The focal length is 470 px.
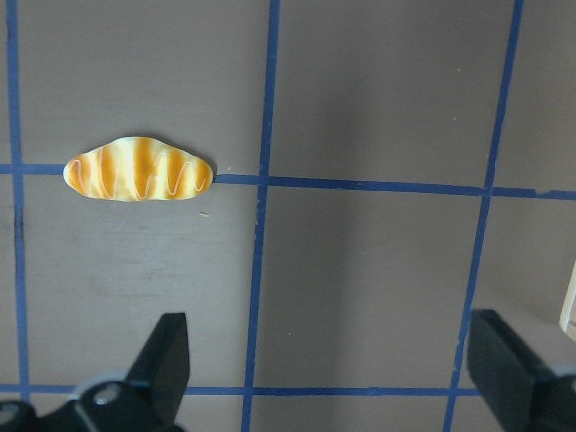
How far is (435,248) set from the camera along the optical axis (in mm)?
508

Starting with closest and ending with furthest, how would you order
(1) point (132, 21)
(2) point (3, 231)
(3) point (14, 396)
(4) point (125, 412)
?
1. (4) point (125, 412)
2. (1) point (132, 21)
3. (2) point (3, 231)
4. (3) point (14, 396)

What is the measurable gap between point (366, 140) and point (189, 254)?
0.217 m

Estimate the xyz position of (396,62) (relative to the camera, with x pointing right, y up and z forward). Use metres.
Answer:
(0.108, 0.152, 0.461)

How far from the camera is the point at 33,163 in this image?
457mm

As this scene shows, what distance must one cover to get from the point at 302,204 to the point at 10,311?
12.69 inches

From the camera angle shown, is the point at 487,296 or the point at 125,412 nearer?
the point at 125,412

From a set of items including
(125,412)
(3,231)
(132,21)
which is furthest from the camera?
(3,231)

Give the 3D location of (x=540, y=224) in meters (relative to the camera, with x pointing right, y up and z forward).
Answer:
(0.278, -0.009, 0.511)

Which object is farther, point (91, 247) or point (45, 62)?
point (91, 247)

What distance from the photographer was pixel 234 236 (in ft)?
1.603

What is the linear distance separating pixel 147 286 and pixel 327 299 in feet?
0.630

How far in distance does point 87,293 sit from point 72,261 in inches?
1.46

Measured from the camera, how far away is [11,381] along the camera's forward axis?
0.506 metres

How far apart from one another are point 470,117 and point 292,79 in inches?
7.39

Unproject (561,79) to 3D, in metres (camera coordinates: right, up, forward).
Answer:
(0.283, 0.141, 0.477)

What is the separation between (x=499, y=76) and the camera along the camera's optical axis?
47.1 cm

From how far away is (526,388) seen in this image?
0.109 m

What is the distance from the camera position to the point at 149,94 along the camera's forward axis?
1.477 feet

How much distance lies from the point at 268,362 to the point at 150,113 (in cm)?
29.4

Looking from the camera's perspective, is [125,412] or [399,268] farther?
[399,268]

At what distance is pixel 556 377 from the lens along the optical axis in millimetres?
109

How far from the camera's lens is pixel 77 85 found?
444 millimetres
